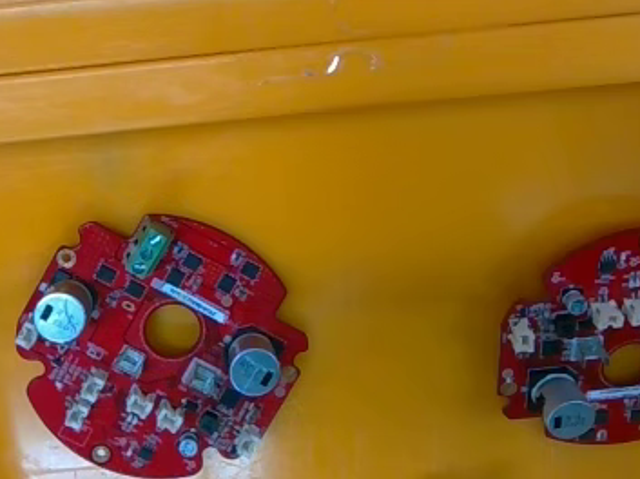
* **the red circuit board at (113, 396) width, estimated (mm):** 92
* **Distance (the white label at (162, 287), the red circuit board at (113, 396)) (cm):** 4.1
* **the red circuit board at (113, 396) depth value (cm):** 23.8
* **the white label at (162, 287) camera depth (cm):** 23.5
